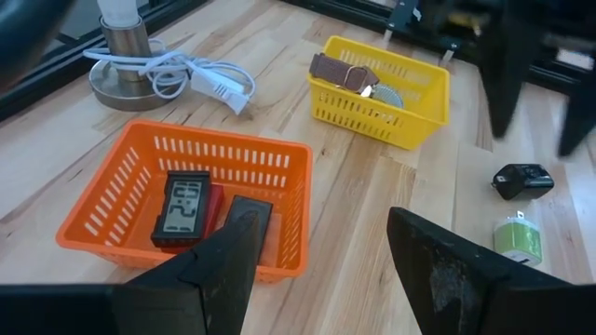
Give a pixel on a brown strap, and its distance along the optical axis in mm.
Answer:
[342, 69], 314 mm

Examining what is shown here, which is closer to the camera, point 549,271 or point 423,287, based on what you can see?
point 423,287

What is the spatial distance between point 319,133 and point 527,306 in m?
0.311

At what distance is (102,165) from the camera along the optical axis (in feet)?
0.709

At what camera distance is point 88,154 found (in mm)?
289

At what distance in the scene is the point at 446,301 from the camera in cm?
7.2

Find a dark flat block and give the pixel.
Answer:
[254, 206]

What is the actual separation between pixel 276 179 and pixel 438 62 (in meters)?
0.386

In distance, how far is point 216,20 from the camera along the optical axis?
0.488 meters

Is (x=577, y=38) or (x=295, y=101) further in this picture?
(x=295, y=101)

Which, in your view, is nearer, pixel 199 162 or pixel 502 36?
pixel 502 36

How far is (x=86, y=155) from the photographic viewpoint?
11.35 inches

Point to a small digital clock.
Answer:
[182,207]

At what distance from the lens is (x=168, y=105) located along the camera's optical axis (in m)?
0.347

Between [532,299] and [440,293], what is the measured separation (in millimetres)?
27

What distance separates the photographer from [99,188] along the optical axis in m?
0.209

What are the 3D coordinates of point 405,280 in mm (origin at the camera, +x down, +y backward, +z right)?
(34, -93, 33)

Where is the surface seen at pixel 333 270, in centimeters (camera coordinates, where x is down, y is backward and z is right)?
(8.3, -25.1, 2.8)

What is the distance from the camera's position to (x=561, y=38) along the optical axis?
0.206 m

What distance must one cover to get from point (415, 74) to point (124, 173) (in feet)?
1.132
